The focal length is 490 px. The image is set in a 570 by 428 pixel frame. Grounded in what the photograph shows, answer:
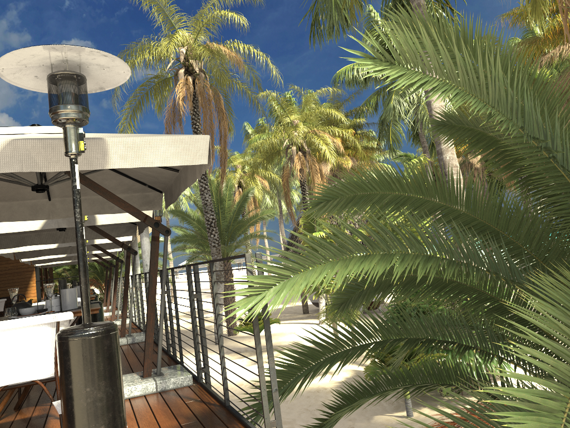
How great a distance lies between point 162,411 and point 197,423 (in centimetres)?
49

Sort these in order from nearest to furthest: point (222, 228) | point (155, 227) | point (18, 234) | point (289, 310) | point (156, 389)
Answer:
point (156, 389)
point (155, 227)
point (18, 234)
point (222, 228)
point (289, 310)

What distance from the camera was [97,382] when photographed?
97.5 inches

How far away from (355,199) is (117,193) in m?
2.89

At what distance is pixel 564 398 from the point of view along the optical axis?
1.33 metres

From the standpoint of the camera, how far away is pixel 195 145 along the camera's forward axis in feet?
11.4

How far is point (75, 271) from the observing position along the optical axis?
1189 inches

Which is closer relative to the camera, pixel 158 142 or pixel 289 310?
pixel 158 142

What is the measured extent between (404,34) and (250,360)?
11.9 metres

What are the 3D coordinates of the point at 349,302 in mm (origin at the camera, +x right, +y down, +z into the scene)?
(596, 905, 4576)

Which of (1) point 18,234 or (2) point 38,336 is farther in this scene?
(1) point 18,234

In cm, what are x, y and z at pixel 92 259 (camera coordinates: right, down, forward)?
(-654, 188, 1673)

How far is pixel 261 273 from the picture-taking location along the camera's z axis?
2.64 m

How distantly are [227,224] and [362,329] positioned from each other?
16473 millimetres

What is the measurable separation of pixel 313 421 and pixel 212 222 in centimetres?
1038

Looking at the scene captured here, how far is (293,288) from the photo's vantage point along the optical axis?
8.28ft

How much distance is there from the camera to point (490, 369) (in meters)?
7.82

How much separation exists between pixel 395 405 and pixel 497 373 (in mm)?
8274

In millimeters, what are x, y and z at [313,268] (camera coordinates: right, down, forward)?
(149, 340, 2611)

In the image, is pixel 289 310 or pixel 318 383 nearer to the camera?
pixel 318 383

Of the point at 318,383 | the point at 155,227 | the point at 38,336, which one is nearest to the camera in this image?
the point at 38,336

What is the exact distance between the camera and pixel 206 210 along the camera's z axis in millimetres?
17884

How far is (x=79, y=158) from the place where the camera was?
10.4 ft
